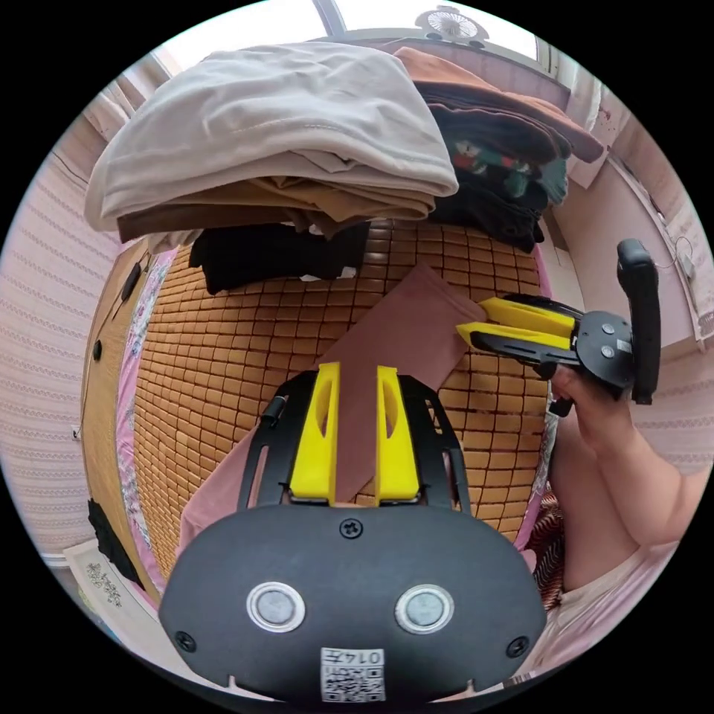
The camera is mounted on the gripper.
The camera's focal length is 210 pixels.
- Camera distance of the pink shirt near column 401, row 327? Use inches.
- 11.8 in or so.
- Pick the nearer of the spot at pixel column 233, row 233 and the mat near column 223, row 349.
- That's the spot at pixel column 233, row 233.
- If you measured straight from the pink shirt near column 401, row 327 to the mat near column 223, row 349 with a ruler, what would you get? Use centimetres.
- 32.9 cm or so.
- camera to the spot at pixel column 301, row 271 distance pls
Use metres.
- 0.323 m from the camera.
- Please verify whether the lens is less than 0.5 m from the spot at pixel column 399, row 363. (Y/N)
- Y.
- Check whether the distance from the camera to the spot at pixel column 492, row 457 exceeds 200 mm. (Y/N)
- Y.
